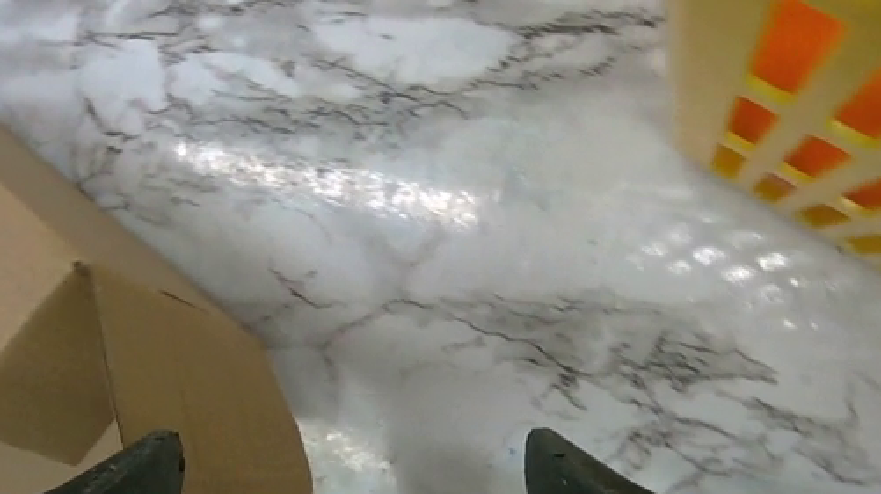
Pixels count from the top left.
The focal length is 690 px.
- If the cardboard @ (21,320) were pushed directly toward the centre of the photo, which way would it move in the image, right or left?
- Right
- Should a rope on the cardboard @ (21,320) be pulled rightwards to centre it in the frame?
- Yes
